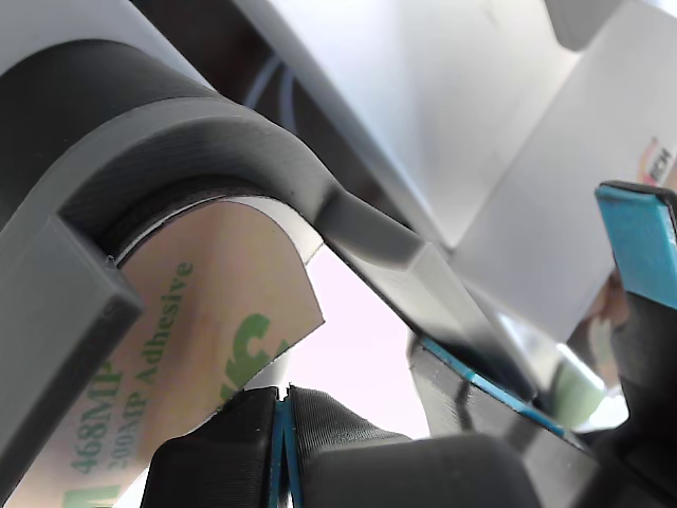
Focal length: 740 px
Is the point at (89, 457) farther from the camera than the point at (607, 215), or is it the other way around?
point at (607, 215)
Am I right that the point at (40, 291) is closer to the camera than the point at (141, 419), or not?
yes
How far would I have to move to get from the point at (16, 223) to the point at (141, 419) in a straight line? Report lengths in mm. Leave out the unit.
41
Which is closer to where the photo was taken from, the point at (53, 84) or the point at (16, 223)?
point at (16, 223)
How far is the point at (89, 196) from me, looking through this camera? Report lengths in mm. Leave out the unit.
99
